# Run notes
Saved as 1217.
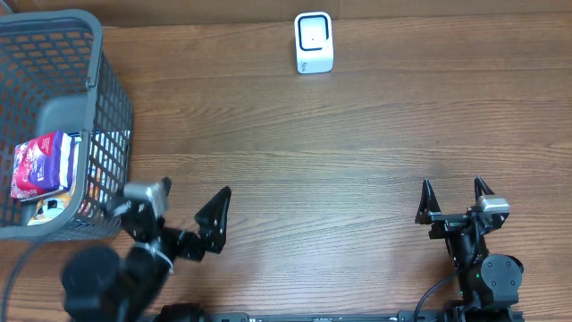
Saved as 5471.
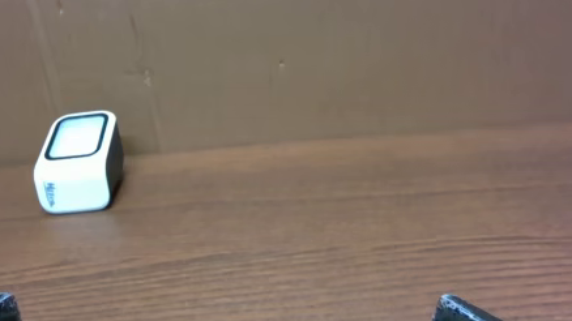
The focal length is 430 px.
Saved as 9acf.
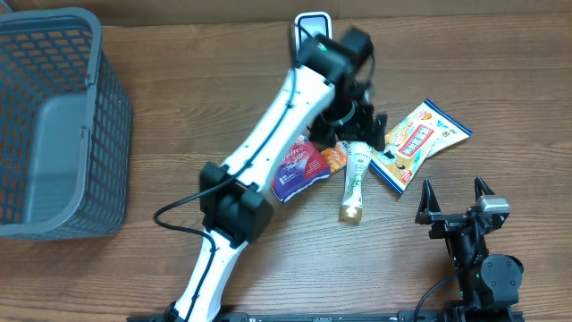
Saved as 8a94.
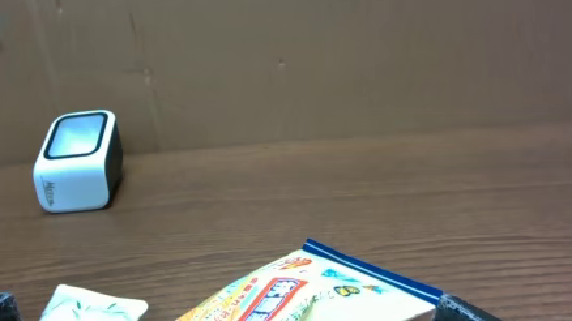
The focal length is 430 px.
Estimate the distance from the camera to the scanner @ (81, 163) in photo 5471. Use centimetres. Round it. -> about 50 centimetres
